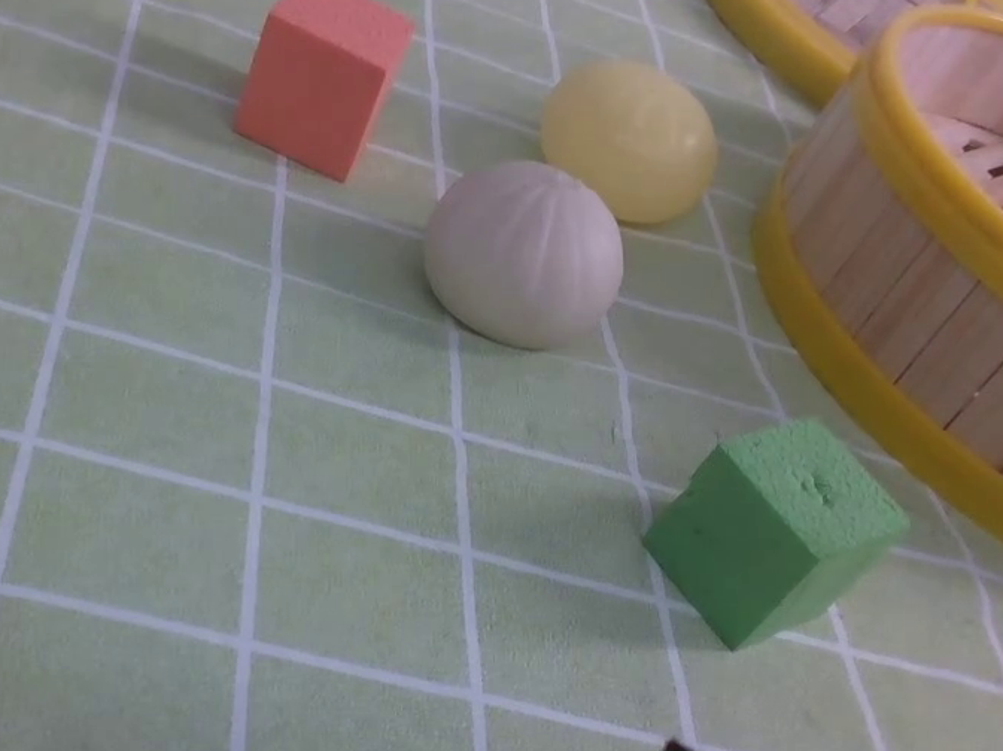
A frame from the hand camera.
**Question:** Panning a tight window horizontally from the green cube located at (781,523) toward the off-white bun located at (523,233): is that a pan to the left or right?
**Answer:** left

**Question:** If a hook dragged the green cube located at (781,523) horizontally until it reached the nearer side edge of the picture, would it move right or left?
**Answer:** right

**Question:** Sorting the off-white bun located at (523,233) and the green cube located at (781,523) by pixel row counted from the top, largest first, which ends up first in the list: the off-white bun located at (523,233) or the green cube located at (781,523)?
**Answer:** the green cube

**Question:** For a loop over y counting down from height-1 in top-left-origin pixel coordinates, which is reached first, the green cube located at (781,523) or the off-white bun located at (523,233)?
**Answer:** the green cube

